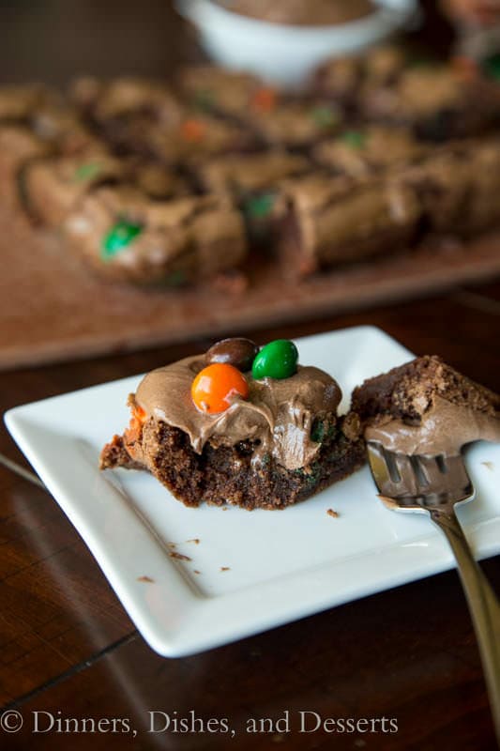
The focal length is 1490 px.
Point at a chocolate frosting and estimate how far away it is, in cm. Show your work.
Pixel: (244, 417)
Endpoints: (135, 398), (334, 413)
Span in the image = sqrt((334 - 135)^2 + (413 - 398)^2) = 200 px
True span: about 4.9 cm
Distance = focal length * true span / span in the image = 1490 * 4.9 / 200 = 36.5 cm
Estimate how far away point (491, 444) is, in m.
0.38
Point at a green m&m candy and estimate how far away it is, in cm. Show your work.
Pixel: (276, 360)
Endpoints: (251, 374), (295, 348)
Span in the image = sqrt((295 - 251)^2 + (374 - 348)^2) = 51 px
True span: about 1.3 cm
Distance = focal length * true span / span in the image = 1490 * 1.3 / 51 = 38.0 cm
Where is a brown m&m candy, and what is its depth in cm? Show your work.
Pixel: (234, 353)
Endpoints: (206, 353), (258, 351)
Span in the image = sqrt((258 - 206)^2 + (353 - 351)^2) = 52 px
True span: about 1.3 cm
Distance = focal length * true span / span in the image = 1490 * 1.3 / 52 = 37.2 cm
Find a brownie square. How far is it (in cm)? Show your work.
Pixel: (157, 237)
Endpoints: (65, 229), (245, 244)
Span in the image = sqrt((245 - 65)^2 + (244 - 229)^2) = 181 px
True span: about 6.3 cm
Distance = focal length * true span / span in the image = 1490 * 6.3 / 181 = 51.9 cm
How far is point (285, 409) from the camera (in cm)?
36.3
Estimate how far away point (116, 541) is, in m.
0.34
